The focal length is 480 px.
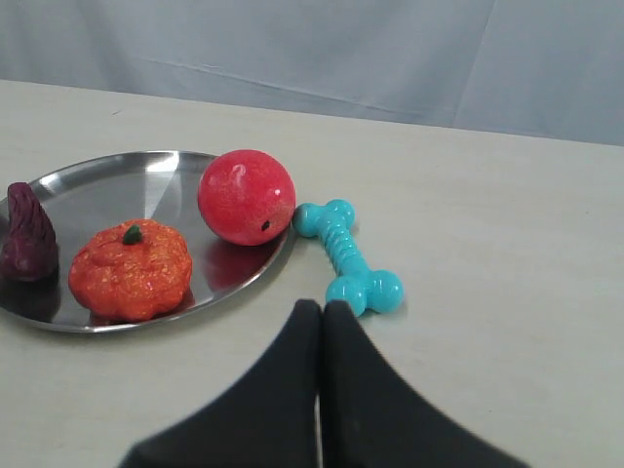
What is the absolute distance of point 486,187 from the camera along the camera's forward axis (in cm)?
53.1

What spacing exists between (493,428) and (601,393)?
8.4 centimetres

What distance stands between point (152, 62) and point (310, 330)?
1.036m

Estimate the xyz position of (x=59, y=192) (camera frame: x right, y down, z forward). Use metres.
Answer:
(-0.247, -0.021, 0.478)

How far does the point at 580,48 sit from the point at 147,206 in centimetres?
82.4

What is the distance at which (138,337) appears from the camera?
338 mm

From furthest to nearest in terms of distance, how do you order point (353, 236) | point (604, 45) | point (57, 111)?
point (604, 45)
point (57, 111)
point (353, 236)

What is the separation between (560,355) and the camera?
343mm

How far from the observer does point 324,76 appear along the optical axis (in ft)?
3.296

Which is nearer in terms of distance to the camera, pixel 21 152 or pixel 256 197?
pixel 256 197

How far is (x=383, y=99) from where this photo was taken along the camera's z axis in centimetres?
101.3

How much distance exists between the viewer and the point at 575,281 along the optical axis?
1.343ft

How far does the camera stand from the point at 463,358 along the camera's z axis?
0.335 metres

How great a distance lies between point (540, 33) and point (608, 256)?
595mm

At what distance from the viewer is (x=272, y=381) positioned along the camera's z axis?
3.05 inches

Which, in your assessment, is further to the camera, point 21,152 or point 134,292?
point 21,152

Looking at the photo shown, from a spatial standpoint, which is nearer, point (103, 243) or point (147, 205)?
point (103, 243)

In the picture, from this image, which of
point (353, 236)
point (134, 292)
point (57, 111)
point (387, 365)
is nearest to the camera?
point (387, 365)

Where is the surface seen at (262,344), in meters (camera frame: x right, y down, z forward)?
(-0.034, 0.092, 0.337)

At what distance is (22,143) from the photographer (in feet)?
1.867

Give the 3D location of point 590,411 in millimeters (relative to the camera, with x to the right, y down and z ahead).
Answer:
(176, 125, 305)

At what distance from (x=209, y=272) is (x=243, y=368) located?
9.9 centimetres

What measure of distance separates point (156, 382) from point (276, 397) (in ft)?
0.876
